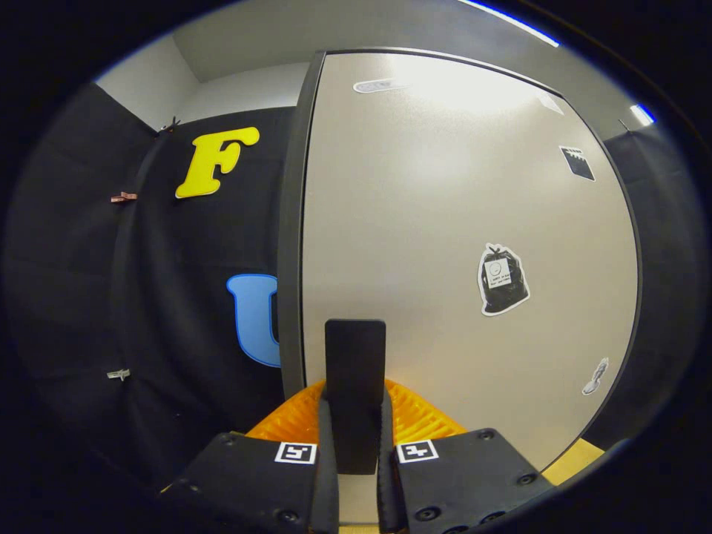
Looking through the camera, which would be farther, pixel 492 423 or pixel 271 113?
pixel 271 113

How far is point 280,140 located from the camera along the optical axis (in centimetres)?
63.8

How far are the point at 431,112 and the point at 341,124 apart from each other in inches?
3.30

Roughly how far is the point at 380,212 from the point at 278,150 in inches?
26.05

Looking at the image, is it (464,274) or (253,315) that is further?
(253,315)

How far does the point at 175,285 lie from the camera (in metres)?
0.546

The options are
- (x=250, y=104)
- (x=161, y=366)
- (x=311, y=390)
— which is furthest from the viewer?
(x=250, y=104)

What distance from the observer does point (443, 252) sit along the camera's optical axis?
0.486 feet

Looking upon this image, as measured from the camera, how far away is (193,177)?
1.934ft

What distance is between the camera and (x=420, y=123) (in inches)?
6.37

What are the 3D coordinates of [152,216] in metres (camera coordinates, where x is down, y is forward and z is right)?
(-0.184, 0.524, -0.634)

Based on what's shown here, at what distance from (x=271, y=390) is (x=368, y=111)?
0.779 metres

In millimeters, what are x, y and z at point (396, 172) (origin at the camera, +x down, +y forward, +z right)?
(-76, 155, 29)

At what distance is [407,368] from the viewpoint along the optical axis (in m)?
0.139

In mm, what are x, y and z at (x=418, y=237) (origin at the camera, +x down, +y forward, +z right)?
(-22, 149, 41)

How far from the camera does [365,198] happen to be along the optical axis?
15.2 centimetres

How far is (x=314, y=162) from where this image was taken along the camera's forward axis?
15.7cm

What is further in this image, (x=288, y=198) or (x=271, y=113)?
(x=271, y=113)

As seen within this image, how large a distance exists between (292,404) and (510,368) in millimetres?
156

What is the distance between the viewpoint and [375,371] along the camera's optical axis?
0.108 metres

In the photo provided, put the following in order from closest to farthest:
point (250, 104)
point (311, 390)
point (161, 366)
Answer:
point (311, 390) < point (161, 366) < point (250, 104)

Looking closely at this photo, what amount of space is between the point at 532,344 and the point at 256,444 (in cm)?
19.3

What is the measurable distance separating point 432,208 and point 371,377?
0.125 meters
